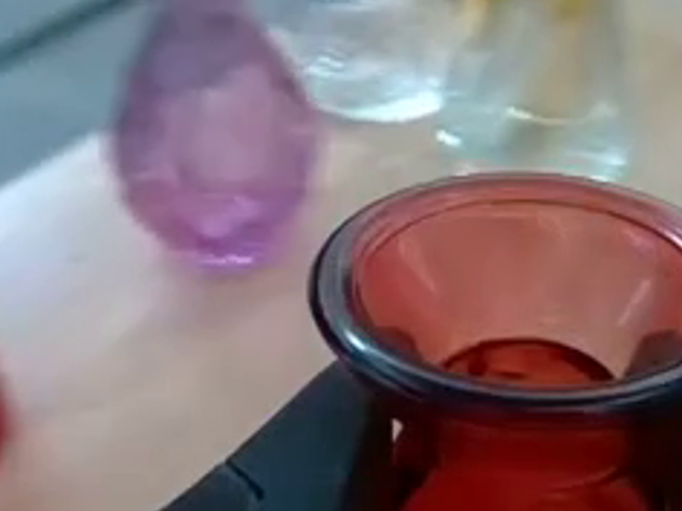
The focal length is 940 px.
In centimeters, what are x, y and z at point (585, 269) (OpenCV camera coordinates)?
(2.6, 0.2, 9.9)

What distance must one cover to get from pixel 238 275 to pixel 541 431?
22.3 centimetres

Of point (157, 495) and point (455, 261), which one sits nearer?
point (455, 261)

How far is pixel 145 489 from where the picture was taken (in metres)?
0.246

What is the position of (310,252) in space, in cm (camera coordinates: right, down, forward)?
(-0.9, -0.1, 30.1)

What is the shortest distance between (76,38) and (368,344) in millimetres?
2103

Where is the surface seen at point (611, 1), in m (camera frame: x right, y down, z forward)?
(0.080, -0.076, 0.269)

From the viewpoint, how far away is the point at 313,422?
0.085m

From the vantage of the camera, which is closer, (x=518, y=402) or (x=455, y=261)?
(x=518, y=402)

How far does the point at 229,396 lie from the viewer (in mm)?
265

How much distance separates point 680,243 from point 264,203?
18.5 cm

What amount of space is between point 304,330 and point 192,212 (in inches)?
1.92

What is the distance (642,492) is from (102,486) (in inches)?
7.37

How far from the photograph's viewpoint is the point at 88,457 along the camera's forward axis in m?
0.253

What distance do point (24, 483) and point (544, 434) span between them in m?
0.200

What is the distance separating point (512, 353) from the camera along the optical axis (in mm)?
101

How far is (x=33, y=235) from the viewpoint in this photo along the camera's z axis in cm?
30.6

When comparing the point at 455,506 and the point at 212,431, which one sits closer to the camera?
the point at 455,506

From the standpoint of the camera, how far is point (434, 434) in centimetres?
8.2

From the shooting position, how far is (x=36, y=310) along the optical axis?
0.939 feet

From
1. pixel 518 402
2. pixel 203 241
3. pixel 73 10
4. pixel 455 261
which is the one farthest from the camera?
pixel 73 10

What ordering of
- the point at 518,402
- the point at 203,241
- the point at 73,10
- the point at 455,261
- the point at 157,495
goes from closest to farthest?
the point at 518,402 < the point at 455,261 < the point at 157,495 < the point at 203,241 < the point at 73,10

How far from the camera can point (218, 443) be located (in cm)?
25.5
